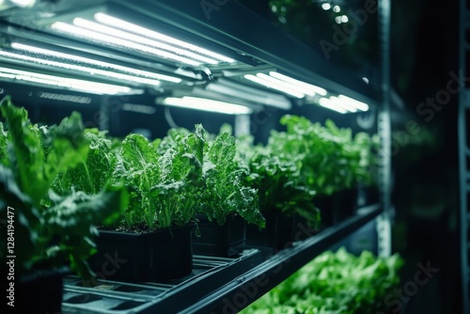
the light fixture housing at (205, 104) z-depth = 218.8 centimetres.
